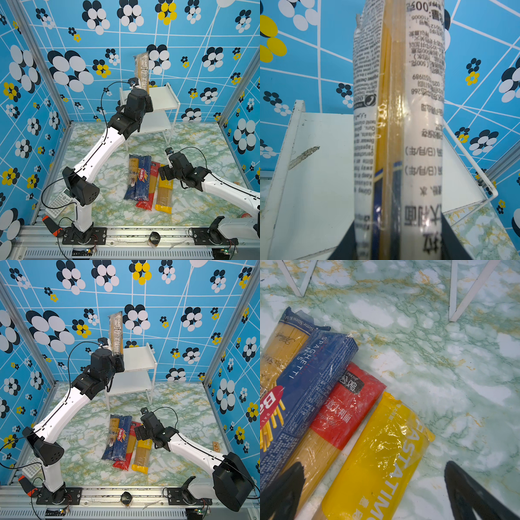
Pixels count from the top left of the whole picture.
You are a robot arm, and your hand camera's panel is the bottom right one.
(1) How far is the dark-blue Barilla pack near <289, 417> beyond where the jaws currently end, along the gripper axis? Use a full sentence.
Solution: The approach depth from the fingertips to the dark-blue Barilla pack near <289, 417> is about 0.061 m.
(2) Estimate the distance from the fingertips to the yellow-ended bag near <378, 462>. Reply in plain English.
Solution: Straight-line range from the fingertips to the yellow-ended bag near <378, 462>: 0.084 m.
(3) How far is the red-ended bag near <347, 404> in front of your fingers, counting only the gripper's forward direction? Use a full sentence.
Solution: Along the tool axis, the red-ended bag near <347, 404> sits beyond the tool tip by 0.100 m.
